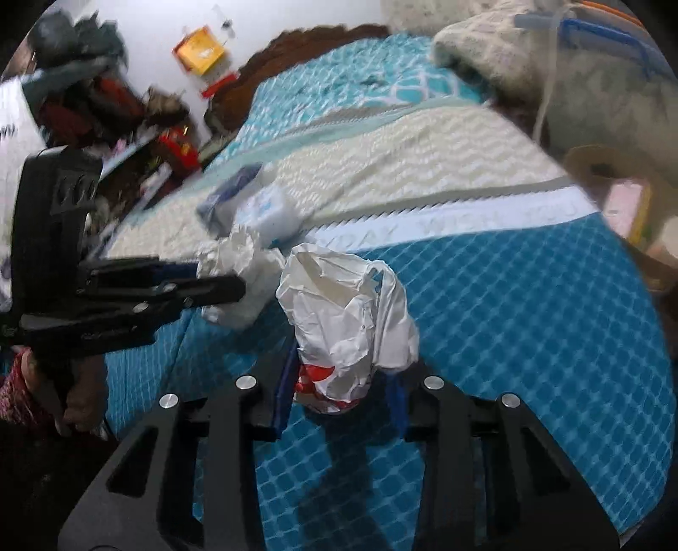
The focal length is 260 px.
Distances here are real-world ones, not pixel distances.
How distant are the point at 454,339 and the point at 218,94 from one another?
2.529m

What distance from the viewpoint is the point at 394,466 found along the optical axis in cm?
9.8

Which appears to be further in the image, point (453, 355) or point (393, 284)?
point (453, 355)

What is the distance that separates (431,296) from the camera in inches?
6.09

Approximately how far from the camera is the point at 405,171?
270mm

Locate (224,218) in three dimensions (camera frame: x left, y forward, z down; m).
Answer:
(0.145, 0.306, -0.068)

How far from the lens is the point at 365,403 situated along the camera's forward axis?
0.127 meters

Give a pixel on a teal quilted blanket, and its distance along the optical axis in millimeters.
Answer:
(529, 322), 116 millimeters

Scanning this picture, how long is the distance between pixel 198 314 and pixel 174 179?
215.1cm

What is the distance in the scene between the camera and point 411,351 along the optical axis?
0.091 m

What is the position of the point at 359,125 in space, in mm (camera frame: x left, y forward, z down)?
(-42, 472, -297)

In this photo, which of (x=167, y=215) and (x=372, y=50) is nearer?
(x=167, y=215)

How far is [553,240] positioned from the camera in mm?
138

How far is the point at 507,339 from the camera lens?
117mm

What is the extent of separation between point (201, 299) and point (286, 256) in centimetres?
11.4

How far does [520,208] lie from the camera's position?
0.170m

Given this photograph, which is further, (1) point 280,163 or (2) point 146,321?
(1) point 280,163

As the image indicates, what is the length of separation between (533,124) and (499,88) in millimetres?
117

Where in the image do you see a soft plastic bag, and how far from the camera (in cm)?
[343,314], 9.5 cm
